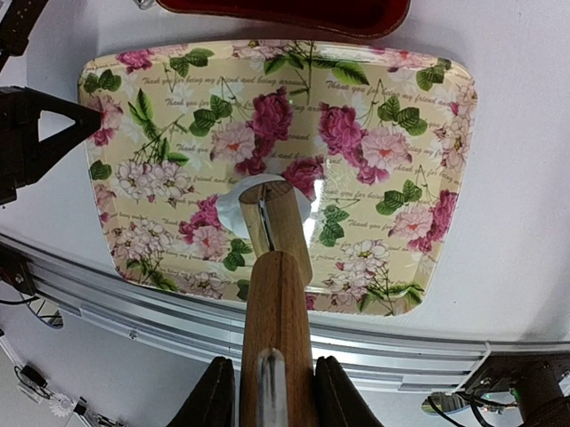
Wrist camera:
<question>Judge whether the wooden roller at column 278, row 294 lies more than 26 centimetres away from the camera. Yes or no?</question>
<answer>No</answer>
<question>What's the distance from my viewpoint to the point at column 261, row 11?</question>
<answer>16.6 centimetres</answer>
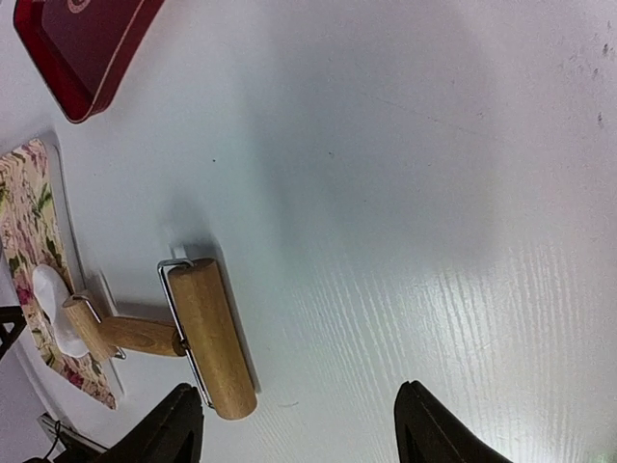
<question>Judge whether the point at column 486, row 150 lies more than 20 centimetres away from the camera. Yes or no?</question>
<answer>No</answer>
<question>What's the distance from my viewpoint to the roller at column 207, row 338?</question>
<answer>18.2 centimetres</answer>
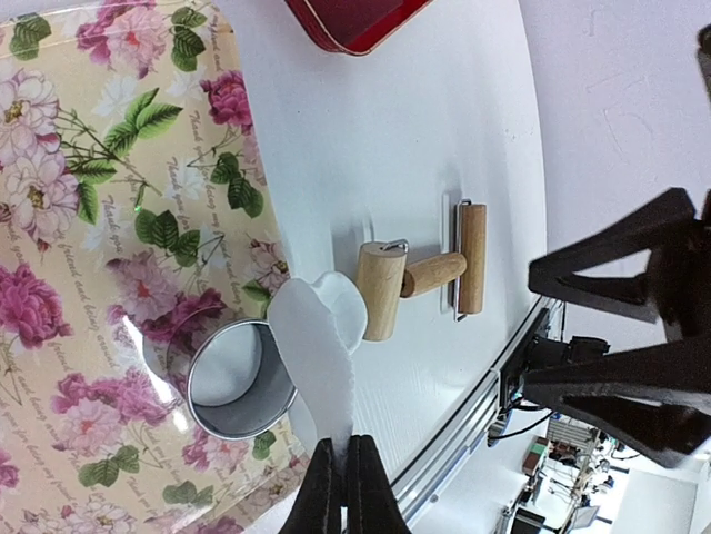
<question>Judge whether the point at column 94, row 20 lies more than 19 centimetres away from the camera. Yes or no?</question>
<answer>No</answer>
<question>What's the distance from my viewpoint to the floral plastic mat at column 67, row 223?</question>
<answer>13.0 centimetres</answer>
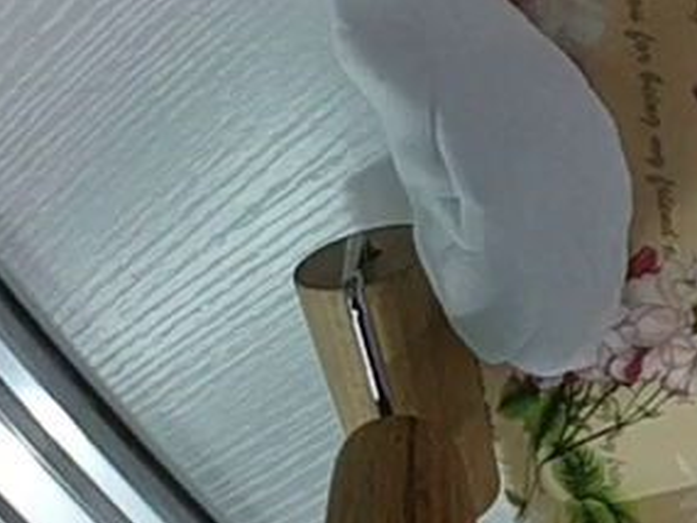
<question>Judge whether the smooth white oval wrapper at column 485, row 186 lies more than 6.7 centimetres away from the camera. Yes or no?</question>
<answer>Yes</answer>
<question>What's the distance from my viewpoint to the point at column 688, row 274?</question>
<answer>18.9 centimetres</answer>
